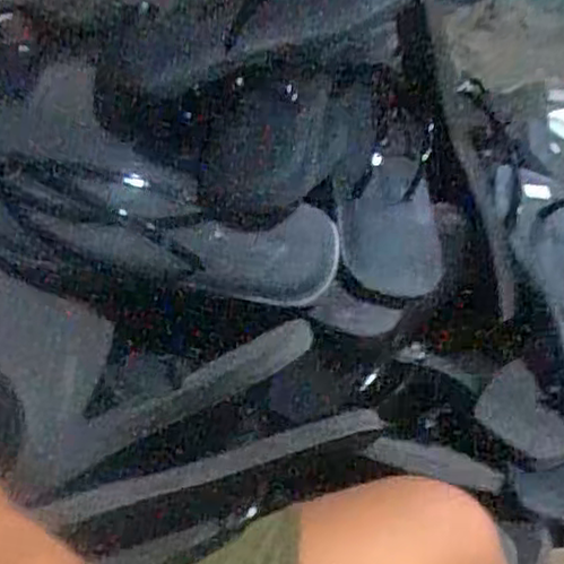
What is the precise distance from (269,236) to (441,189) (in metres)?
0.144

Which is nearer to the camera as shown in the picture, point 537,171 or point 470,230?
point 470,230

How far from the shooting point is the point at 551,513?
1.855 feet

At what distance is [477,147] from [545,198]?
0.234 feet

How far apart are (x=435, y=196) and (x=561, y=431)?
19.4 centimetres

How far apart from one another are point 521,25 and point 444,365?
1.041m

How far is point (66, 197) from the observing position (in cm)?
46.1

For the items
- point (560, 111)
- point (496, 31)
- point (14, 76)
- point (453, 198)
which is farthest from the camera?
point (496, 31)

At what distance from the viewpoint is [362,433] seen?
0.449 m

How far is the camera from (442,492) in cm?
41.8

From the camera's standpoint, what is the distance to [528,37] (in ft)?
4.438

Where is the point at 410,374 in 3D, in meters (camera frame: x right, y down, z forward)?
(0.095, 0.068, 0.582)

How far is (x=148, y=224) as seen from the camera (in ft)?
1.509

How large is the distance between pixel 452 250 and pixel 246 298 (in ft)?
0.574

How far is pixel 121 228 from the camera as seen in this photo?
46.1cm

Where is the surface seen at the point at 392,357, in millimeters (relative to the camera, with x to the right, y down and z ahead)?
(81, 56, 580)

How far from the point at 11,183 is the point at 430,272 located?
29.2 cm

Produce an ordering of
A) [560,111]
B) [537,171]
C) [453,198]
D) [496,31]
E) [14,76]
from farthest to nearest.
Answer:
[496,31] > [560,111] > [537,171] > [453,198] > [14,76]

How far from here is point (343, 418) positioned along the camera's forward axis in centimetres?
44.9

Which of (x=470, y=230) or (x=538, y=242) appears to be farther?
(x=538, y=242)

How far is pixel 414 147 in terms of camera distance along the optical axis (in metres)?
0.544

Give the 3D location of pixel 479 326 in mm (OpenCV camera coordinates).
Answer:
(146, 33, 586)
